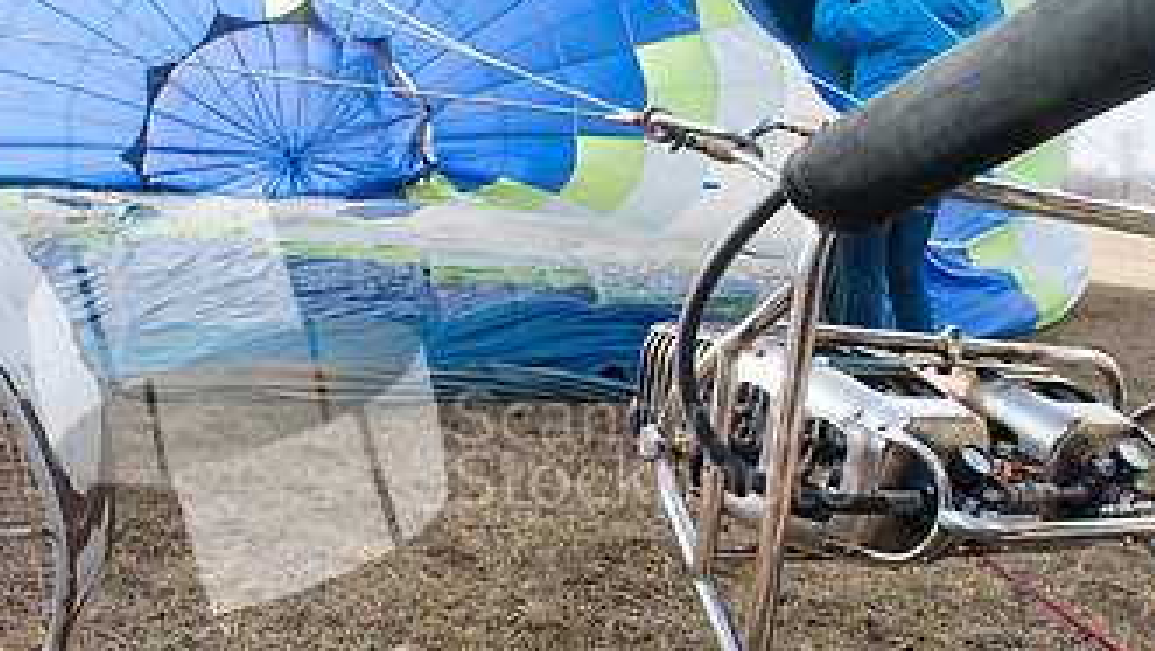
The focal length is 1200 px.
Operator: Could you estimate how far the person in blue jacket at pixel 880,68 is from the camera (feet)? Return JSON.
Robot: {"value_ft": 13.4}
